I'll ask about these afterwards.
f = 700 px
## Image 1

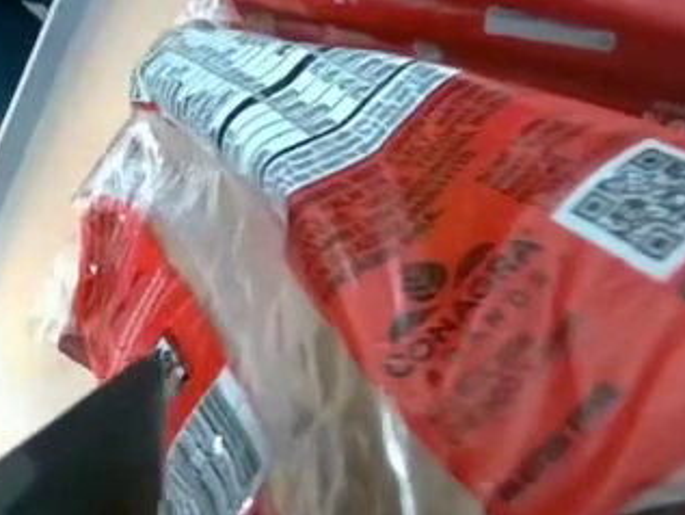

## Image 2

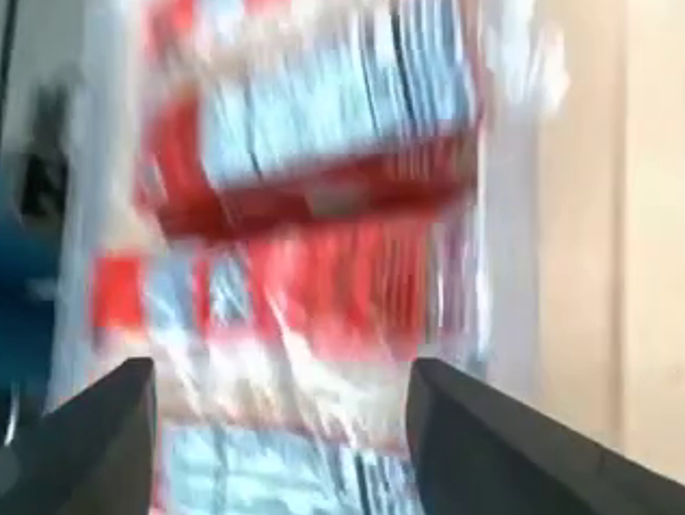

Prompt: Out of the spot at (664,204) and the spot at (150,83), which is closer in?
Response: spot at (664,204)

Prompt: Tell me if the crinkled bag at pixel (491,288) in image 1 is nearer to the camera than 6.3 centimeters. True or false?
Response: false

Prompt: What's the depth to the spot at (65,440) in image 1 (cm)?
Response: 7.2

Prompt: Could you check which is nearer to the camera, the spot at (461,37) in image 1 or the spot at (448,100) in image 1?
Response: spot at (448,100) in image 1

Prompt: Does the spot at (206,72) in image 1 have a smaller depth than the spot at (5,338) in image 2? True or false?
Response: true

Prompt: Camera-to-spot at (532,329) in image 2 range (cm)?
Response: 21.3

